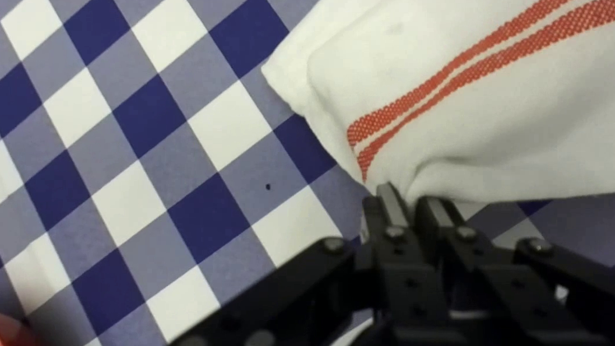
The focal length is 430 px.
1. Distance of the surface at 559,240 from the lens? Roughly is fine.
22 centimeters.
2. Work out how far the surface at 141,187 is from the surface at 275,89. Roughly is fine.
12 centimeters.
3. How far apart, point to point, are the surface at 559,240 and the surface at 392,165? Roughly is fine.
12 centimeters.
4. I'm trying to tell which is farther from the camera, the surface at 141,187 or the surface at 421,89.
The surface at 141,187.
